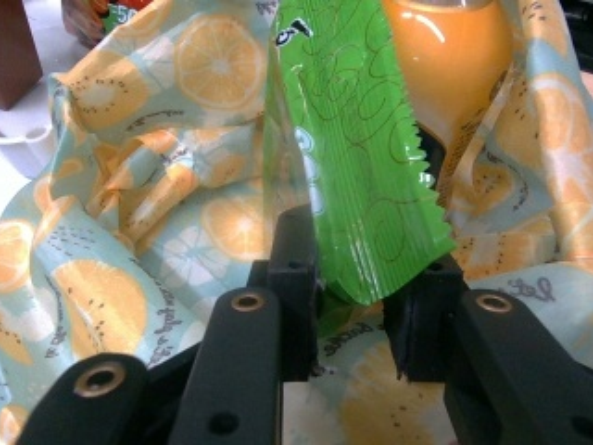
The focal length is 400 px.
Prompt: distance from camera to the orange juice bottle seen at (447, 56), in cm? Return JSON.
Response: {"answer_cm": 12.8}

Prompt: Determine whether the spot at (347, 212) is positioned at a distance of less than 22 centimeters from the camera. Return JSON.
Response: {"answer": true}

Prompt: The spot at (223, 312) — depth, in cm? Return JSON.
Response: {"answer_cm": 7.0}

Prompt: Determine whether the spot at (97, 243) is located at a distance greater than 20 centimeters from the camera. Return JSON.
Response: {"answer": false}

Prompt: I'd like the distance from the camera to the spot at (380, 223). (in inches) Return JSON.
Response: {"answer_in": 3.2}

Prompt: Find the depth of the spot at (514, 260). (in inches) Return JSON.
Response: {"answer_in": 5.1}

